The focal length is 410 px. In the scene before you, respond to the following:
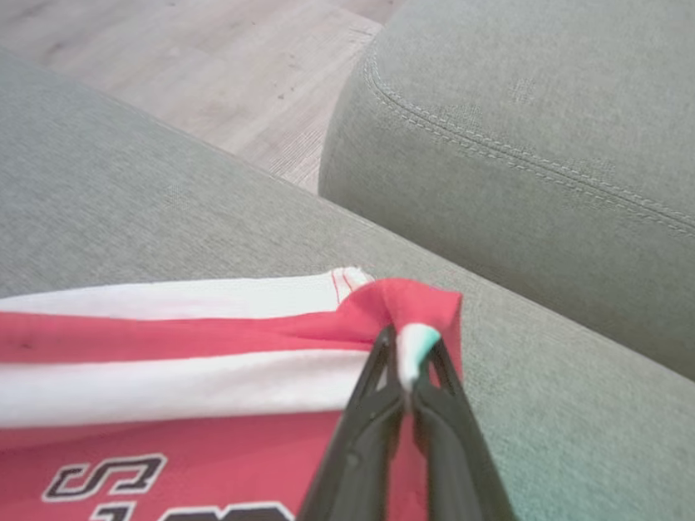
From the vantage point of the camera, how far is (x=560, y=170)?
0.252 metres

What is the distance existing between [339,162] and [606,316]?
9.14 inches

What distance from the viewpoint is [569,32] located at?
0.290 metres

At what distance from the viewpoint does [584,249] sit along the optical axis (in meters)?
0.259

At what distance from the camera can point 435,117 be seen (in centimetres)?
28.1

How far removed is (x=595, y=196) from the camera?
246mm

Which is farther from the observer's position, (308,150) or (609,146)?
(308,150)

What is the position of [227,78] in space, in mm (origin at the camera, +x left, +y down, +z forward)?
(227, -348, 863)

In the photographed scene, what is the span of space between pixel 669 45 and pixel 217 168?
31.9 cm

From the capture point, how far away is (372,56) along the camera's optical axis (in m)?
0.324

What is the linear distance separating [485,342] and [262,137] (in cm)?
69.3

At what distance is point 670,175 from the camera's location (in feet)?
0.765

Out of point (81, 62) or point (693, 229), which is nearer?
point (693, 229)

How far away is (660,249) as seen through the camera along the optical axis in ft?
0.778

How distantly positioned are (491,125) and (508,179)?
0.122 feet

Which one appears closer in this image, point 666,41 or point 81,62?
point 666,41

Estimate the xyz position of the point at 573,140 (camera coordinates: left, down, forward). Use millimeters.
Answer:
(-143, -77, 252)
